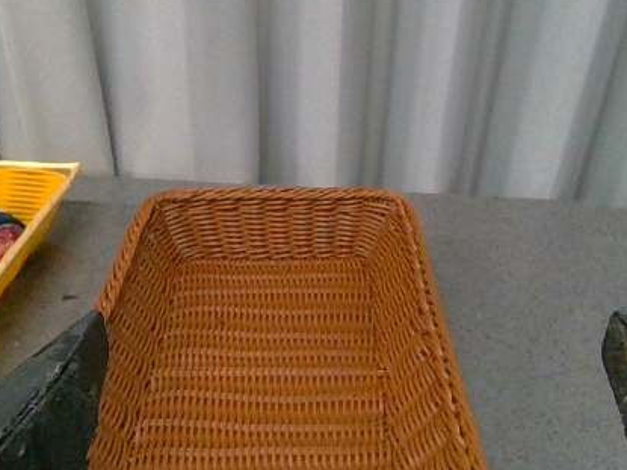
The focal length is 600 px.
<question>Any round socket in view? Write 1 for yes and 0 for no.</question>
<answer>0</answer>
<question>At which pixel can you see any basket, and how far away, in cm?</question>
<answer>column 265, row 383, 44.0 centimetres</answer>
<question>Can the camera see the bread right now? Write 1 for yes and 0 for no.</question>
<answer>0</answer>
